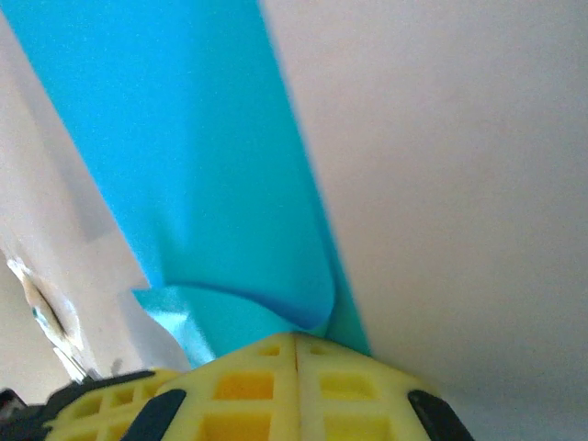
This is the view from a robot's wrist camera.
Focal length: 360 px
How far do you reckon the paper at column 211, row 183 is from the spot at pixel column 56, row 265? Round it.
0.26 meters
In this picture, how far from the camera is the paper at column 211, row 183? Round it.
0.09 meters
What depth would a depth sensor at the camera report for the spot at pixel column 185, row 235? Round it.
0.11 meters
